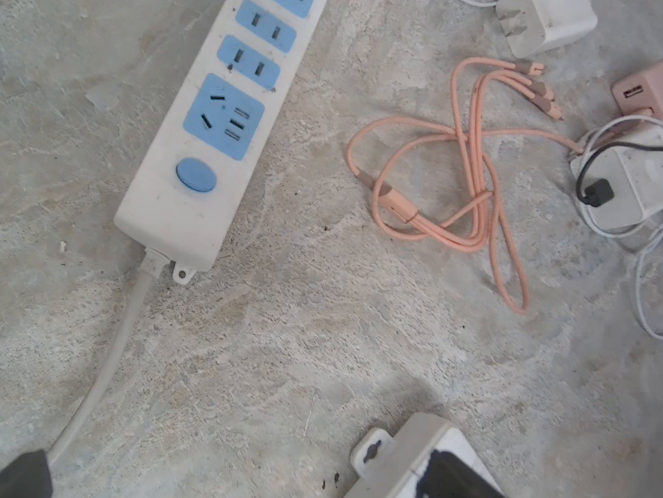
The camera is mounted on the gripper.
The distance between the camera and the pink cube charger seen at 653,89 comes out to 38 cm.
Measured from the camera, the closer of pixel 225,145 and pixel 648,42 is pixel 225,145.
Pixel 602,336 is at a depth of 35 cm.
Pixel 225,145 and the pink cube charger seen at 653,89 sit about 35 cm from each other.
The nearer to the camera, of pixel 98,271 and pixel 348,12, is pixel 98,271.
